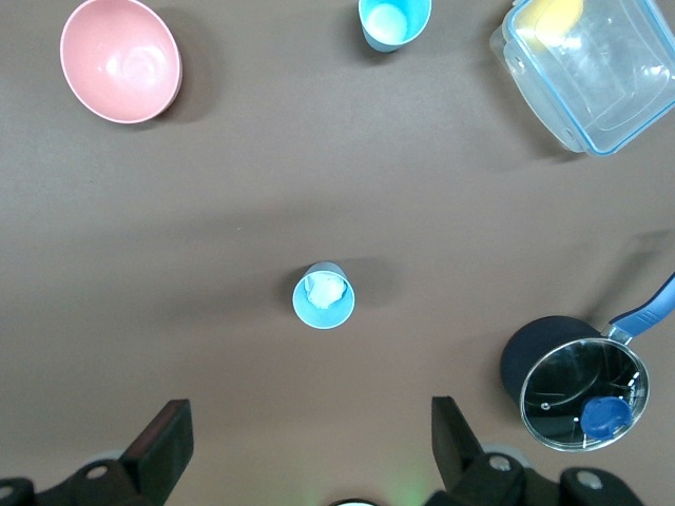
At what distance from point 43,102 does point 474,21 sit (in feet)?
1.84

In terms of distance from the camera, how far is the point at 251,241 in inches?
22.53

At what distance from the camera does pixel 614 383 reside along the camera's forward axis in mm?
546

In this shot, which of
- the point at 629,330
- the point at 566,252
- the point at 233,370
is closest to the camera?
the point at 629,330

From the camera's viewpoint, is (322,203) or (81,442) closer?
(322,203)

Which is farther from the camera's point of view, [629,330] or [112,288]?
[112,288]

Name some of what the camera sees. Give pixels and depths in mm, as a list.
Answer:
- whitish-inside cup (324, 297): 567 mm

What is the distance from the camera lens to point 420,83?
1.708ft

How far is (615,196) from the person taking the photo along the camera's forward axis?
0.56 meters

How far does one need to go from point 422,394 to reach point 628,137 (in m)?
0.44

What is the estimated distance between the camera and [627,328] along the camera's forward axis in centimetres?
52.4

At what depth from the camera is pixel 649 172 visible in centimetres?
54.7

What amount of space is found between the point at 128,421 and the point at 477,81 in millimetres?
718

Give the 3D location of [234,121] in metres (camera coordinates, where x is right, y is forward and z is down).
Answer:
(-0.138, 0.533, -0.174)

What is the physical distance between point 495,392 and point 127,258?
0.58 meters

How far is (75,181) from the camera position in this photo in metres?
0.55

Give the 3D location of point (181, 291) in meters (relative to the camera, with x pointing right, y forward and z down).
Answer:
(-0.229, 0.590, 0.053)

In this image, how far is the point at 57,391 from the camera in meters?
0.63
